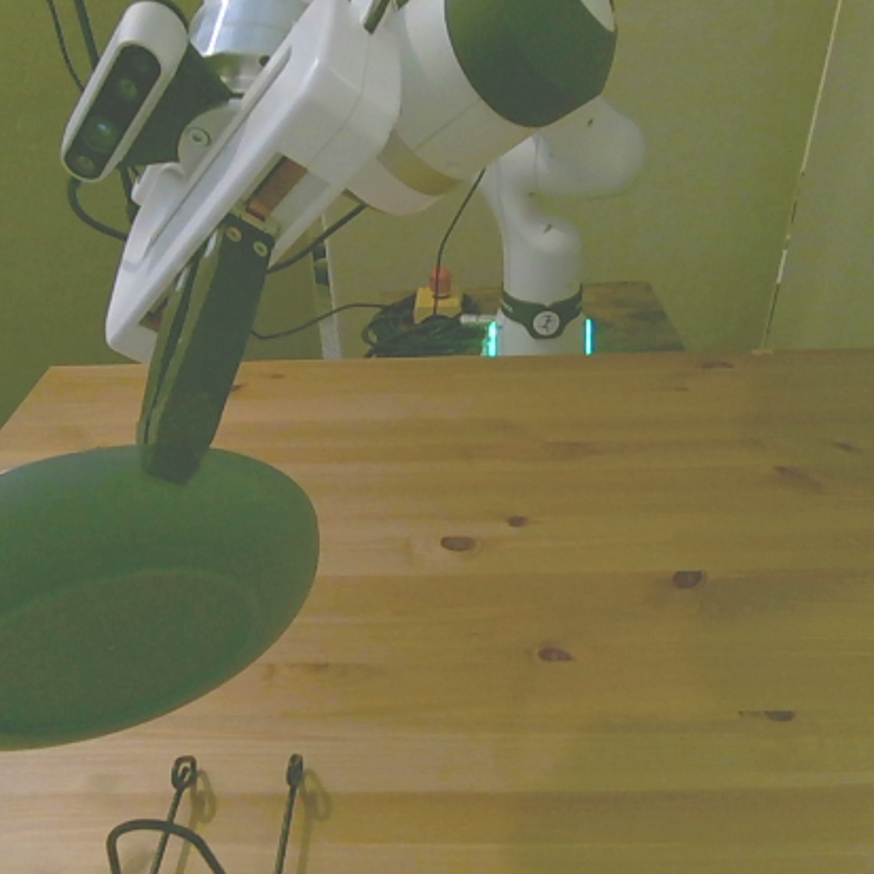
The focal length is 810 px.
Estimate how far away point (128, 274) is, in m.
0.406
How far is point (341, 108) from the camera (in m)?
0.272
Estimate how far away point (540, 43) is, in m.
0.383
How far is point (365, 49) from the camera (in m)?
0.286
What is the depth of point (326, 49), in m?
0.272
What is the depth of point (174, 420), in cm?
28.6
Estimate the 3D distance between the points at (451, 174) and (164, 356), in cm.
21.6
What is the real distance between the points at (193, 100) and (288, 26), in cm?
5.3
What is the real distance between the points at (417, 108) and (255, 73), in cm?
10.2
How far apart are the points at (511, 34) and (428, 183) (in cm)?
9.8
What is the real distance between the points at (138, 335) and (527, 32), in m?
0.232
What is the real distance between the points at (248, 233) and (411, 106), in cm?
15.1
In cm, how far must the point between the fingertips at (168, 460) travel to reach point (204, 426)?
1.7
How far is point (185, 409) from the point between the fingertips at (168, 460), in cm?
1.9
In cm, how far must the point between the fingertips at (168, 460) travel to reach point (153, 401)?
2.3
